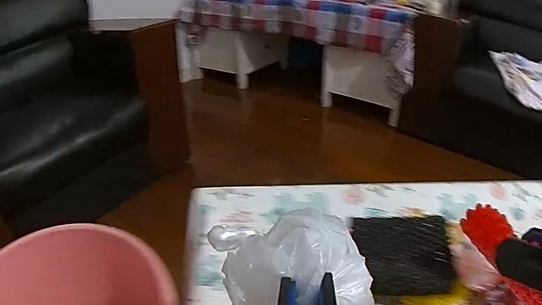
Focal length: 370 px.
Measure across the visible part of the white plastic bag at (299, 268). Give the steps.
Real size ~ 5.4 cm
Edges: (224, 283), (362, 257)
Size in pixels = sqrt((362 - 224)**2 + (283 - 257)**2) = 140 px
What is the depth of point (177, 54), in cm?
109.9
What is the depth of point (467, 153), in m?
1.438
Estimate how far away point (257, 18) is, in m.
1.680
